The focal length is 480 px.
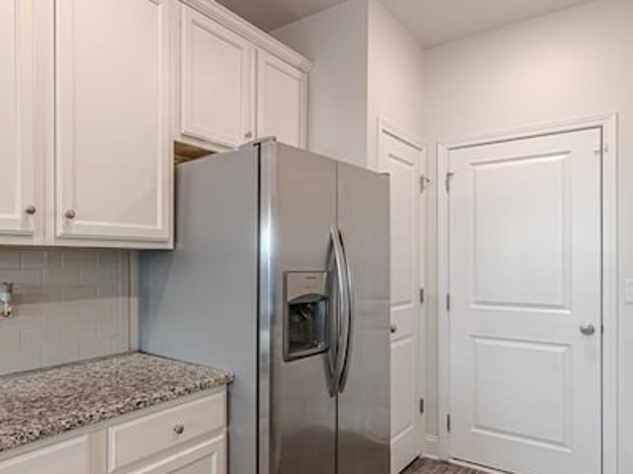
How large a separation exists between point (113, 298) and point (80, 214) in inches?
21.1

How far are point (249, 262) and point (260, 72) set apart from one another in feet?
3.86

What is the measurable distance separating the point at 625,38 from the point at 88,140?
9.05 ft

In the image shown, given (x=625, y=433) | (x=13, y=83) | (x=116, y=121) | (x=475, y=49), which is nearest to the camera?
(x=13, y=83)

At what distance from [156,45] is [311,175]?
2.62 feet

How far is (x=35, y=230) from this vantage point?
1.48 meters

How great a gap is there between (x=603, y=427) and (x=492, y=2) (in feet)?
7.82

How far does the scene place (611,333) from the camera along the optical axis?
271 cm

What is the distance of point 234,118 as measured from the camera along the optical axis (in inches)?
88.5

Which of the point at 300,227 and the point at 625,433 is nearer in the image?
the point at 300,227

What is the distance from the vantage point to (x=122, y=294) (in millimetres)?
2048

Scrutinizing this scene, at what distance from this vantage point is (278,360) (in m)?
1.67

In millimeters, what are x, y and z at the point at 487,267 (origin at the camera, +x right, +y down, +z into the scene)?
(1035, 192, 3071)

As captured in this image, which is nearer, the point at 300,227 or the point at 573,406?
the point at 300,227

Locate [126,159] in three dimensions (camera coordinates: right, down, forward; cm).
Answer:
(-71, -29, 176)

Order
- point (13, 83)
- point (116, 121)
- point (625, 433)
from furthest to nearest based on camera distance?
point (625, 433)
point (116, 121)
point (13, 83)

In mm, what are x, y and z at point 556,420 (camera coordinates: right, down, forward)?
(1344, 1049, 2829)

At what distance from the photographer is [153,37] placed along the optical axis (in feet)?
6.16

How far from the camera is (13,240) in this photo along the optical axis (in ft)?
4.68

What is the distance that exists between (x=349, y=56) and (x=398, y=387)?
6.31 feet

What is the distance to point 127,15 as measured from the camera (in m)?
1.79

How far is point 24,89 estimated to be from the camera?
1.45 m

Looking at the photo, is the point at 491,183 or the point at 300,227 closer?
the point at 300,227
